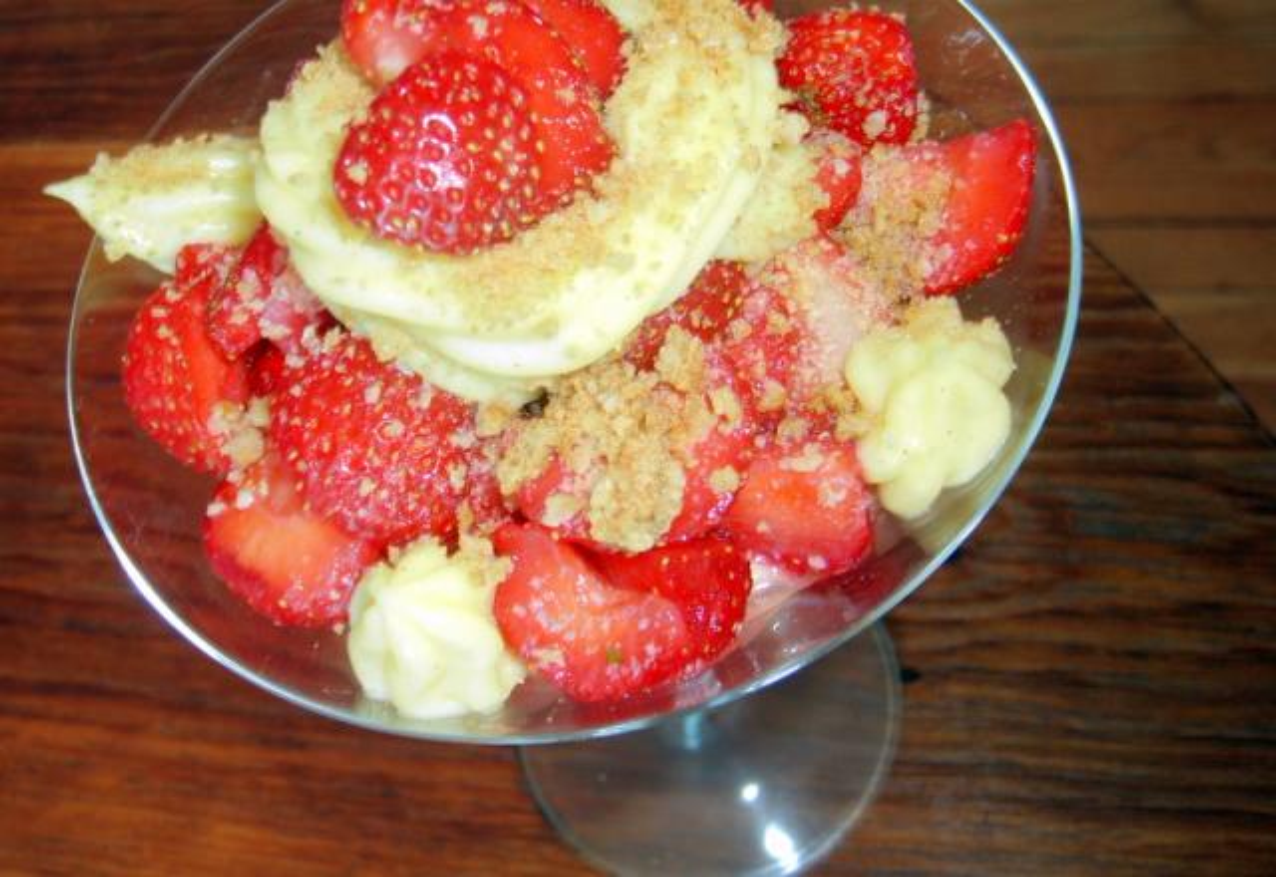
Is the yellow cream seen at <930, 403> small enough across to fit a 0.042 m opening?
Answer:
yes
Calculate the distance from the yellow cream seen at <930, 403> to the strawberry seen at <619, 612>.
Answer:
Best guess: 0.042 m.
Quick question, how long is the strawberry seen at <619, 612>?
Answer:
I'd guess 0.028 m.
